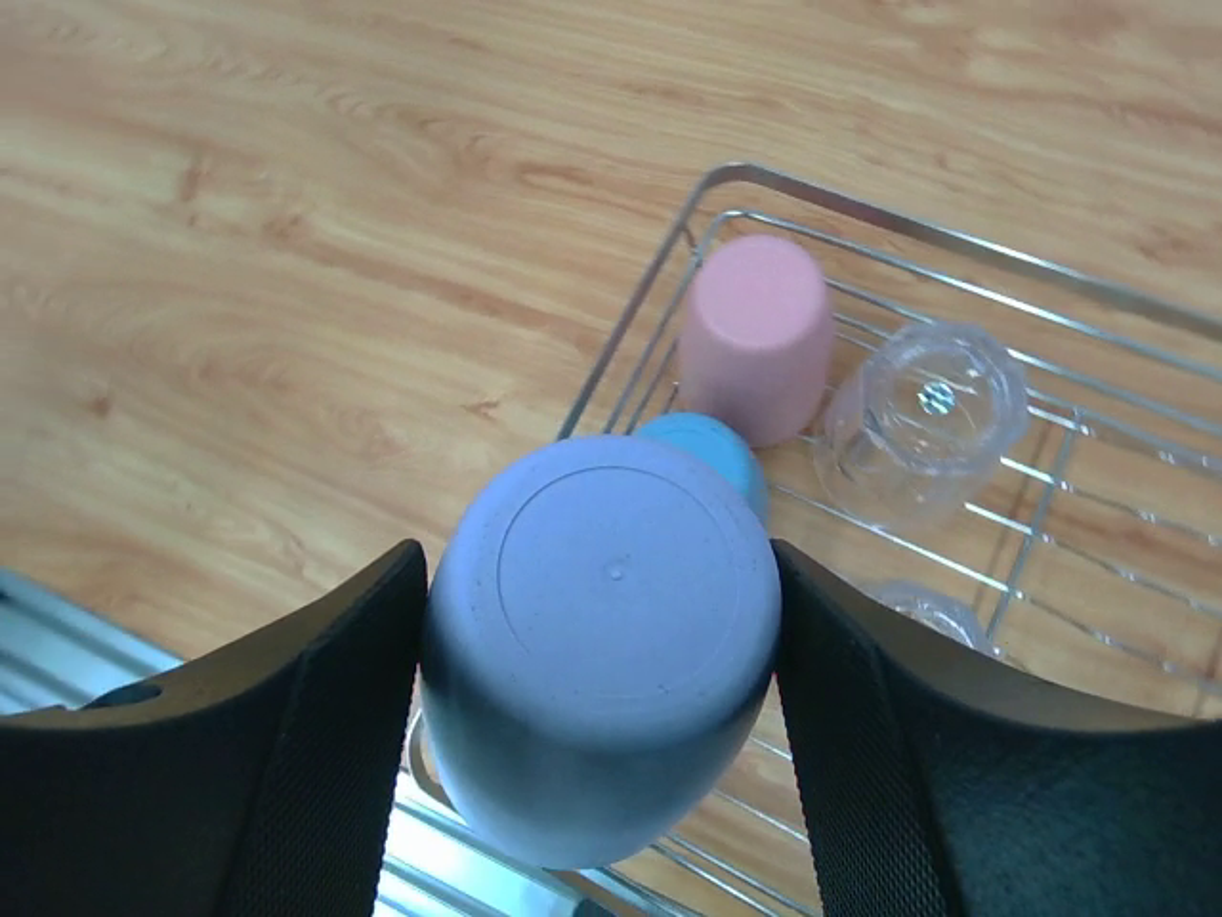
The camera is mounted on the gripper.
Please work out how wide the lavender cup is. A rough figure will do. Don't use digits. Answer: fifty-seven millimetres
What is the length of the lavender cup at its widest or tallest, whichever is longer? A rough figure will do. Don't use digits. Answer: eighty-one millimetres
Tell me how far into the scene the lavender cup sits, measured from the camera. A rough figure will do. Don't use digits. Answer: one hundred fourteen millimetres
